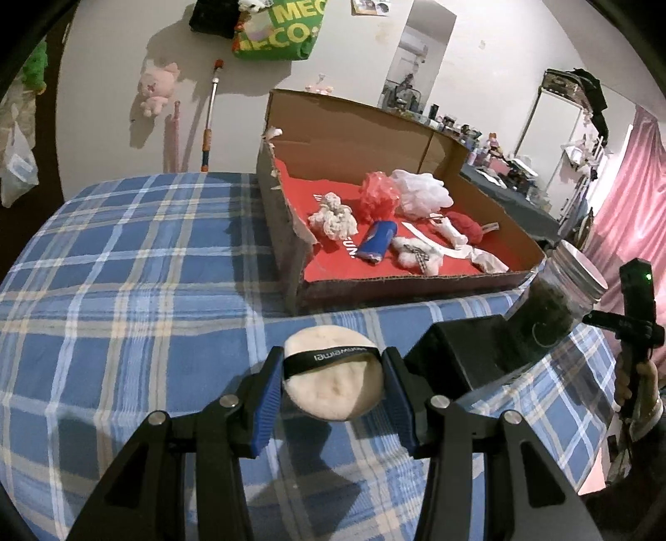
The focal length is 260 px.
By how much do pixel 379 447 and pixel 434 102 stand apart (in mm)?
1645

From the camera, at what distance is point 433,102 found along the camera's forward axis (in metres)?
1.116

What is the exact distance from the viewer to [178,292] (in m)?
0.168

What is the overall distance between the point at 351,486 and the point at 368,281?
131 millimetres

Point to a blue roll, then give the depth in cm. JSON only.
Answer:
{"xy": [377, 246], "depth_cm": 25.1}

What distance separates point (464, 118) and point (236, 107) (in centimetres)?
137.1

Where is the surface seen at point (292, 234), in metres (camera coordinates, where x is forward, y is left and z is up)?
(0.156, 0.026, 0.034)

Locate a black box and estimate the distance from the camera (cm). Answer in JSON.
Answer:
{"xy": [466, 354], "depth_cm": 11.1}

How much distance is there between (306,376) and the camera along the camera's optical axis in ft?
0.346

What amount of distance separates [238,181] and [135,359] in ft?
0.945

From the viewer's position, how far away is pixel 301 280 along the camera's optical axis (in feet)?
0.527

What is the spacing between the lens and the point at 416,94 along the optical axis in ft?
3.546

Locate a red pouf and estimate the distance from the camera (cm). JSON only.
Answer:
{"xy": [377, 200], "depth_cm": 28.3}

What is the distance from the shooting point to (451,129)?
1.032 meters

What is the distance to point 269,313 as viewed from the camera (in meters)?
0.178

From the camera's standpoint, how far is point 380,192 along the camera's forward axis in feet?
0.934

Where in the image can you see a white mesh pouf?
(421, 194)

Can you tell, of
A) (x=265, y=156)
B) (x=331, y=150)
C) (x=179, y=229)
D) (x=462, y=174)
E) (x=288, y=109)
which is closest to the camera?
(x=179, y=229)

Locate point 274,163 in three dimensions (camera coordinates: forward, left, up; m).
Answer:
(0.215, 0.056, 0.118)

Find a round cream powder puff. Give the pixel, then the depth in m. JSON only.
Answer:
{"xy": [333, 385], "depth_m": 0.105}

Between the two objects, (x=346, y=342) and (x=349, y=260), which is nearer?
(x=346, y=342)

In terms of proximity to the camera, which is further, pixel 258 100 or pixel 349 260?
pixel 258 100
